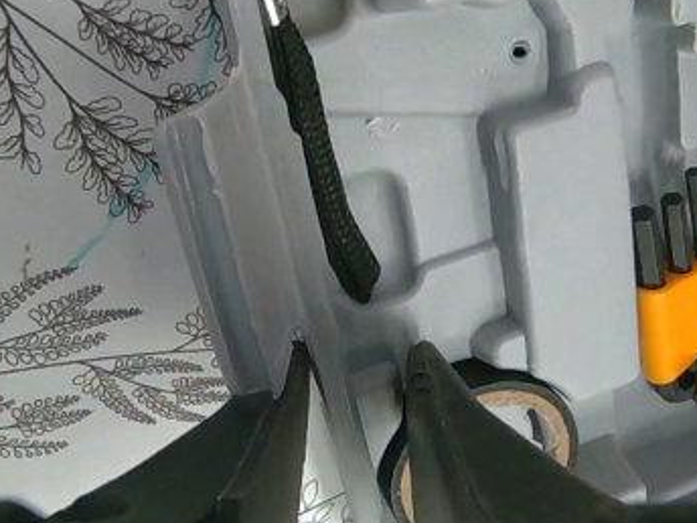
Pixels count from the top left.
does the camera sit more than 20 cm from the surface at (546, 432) No
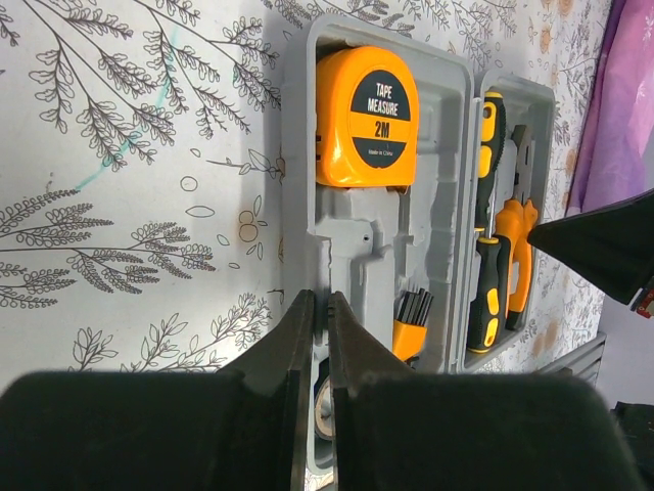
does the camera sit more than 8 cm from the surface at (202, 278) Yes
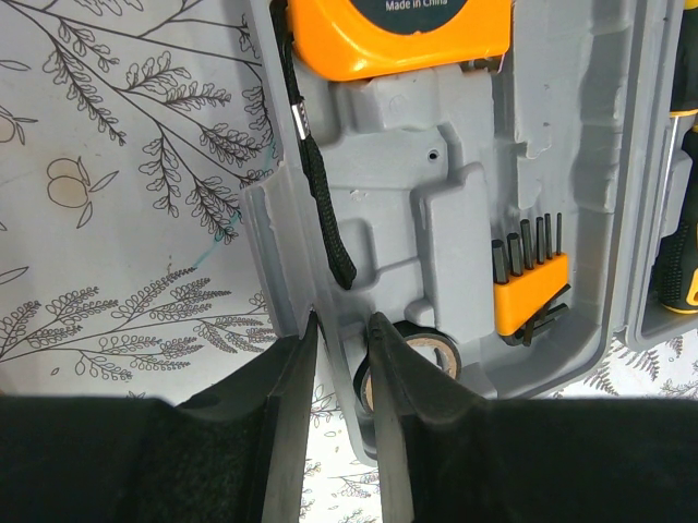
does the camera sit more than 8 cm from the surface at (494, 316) Yes
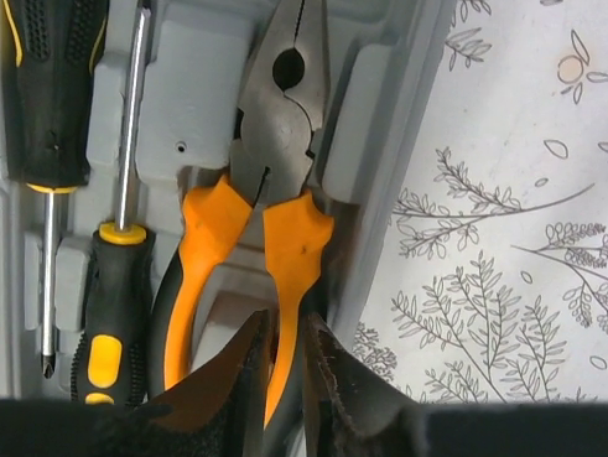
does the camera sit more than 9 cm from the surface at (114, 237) Yes
